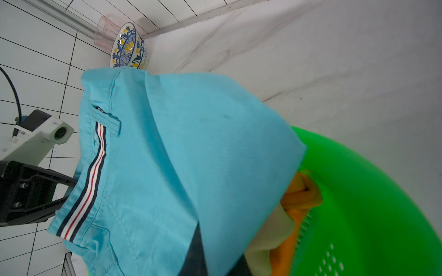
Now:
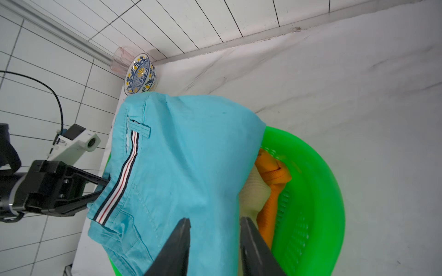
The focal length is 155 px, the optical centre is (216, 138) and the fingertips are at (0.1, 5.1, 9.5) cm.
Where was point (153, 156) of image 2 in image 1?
[127, 161]
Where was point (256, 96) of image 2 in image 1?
[269, 75]
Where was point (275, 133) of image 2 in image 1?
[306, 139]
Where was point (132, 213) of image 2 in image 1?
[108, 227]
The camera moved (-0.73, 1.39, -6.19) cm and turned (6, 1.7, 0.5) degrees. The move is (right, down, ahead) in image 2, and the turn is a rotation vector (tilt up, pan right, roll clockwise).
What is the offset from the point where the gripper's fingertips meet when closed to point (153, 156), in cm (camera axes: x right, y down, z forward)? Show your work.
Same point in image 1: (127, 161)
Lens distortion: small
Corrected for the turn = (127, 161) rotated by (-6, -1.7, -0.5) degrees = (119, 179)
Shift in x = 119 - 153 = -34 px
Pixels from centre = 119 - 216 = -97 px
Depth = (focal length * move right - pixels from centre * move ahead) / shift = (155 * (-0.73) - (-97) * (-6.19)) / (-34) = (-113.15 - 600.43) / (-34) = -713.58 / (-34) = 21.0 cm
Right of the camera: about -8.6 cm
Down from the camera: about 2.3 cm
From the fingertips = (right, down, depth) - fingertips = (-8.6, 2.3, 21.0) - (0.1, 5.1, 9.5) = (-8.7, -2.8, 11.5) cm
Is that point where the fingertips would close? no
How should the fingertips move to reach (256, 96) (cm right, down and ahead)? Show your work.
Same point in image 1: (269, 75)
Lens distortion: small
Corrected for the turn = (269, 75) rotated by (-6, -1.7, -0.5) degrees = (262, 93)
Shift in x = 262 - 256 = 6 px, too small to triangulate
Estimated depth: about 27.6 cm
Right of the camera: about 7.1 cm
Down from the camera: about -7.0 cm
From the fingertips = (right, down, depth) - fingertips = (7.1, -7.0, 27.6) - (0.1, 5.1, 9.5) = (7.0, -12.1, 18.1) cm
Is that point where the fingertips would close? no
